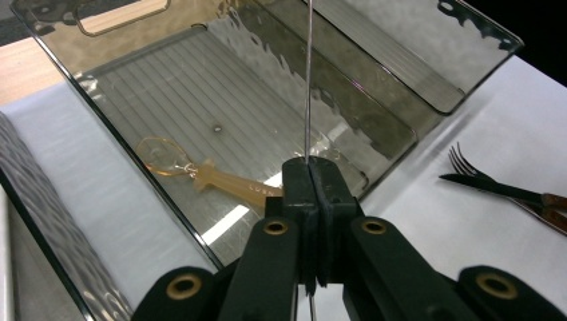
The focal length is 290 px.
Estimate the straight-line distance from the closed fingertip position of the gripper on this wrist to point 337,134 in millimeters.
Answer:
155

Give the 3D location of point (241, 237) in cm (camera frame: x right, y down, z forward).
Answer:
(-3.2, 5.8, 22.1)

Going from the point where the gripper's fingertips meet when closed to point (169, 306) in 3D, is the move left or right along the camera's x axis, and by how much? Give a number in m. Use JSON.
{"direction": "left", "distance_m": 0.030}

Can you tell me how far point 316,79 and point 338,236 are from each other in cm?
18.5

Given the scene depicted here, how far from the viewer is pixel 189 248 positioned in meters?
0.213

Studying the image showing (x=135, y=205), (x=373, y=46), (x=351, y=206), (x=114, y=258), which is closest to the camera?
(x=351, y=206)

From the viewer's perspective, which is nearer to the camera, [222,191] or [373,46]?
[222,191]

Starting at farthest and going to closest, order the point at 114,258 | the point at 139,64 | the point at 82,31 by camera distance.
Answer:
the point at 139,64 > the point at 82,31 > the point at 114,258

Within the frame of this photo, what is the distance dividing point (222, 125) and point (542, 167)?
13.14 inches

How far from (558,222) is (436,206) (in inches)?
4.51

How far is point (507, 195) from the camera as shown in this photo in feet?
0.890

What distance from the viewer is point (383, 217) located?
24.9 cm

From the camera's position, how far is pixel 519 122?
33.2cm

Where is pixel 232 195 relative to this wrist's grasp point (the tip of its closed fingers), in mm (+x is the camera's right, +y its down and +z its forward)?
(-50, 20, 114)

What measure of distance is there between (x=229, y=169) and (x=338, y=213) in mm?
179

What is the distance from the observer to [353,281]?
0.239 ft

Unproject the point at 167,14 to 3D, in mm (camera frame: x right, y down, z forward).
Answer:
(-117, -148, 291)

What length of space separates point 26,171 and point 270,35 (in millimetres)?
205

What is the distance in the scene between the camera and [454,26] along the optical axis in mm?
309

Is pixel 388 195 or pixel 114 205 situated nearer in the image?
pixel 114 205

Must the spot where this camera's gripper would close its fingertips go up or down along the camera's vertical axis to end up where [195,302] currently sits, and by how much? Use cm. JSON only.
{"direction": "down", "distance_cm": 1.8}

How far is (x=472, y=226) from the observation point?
0.258 metres

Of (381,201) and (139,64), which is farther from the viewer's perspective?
(139,64)

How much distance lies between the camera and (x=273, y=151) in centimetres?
26.0

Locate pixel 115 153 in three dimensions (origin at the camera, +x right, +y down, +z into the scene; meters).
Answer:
(-0.139, -0.006, 0.239)

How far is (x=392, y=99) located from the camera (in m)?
0.232

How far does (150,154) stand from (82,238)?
7.9 cm
